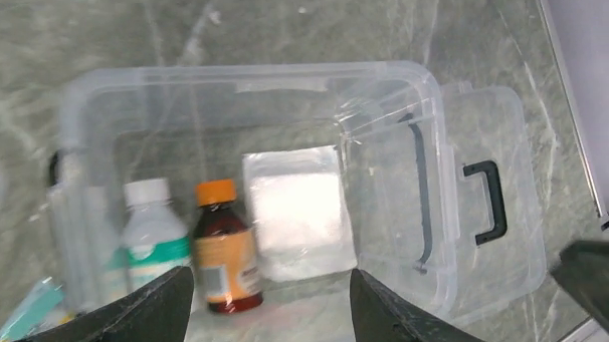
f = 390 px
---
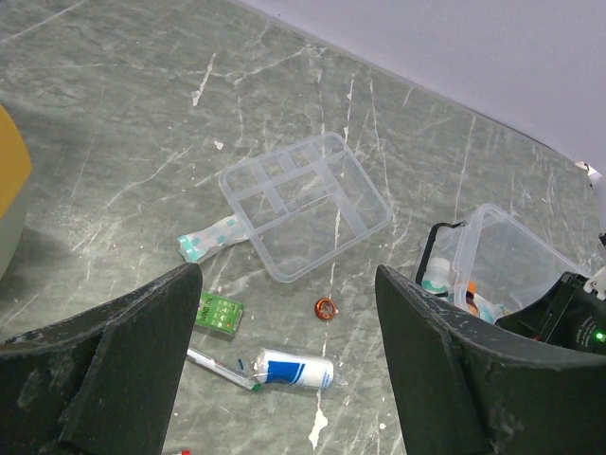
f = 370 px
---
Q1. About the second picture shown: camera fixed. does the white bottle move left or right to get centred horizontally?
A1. left

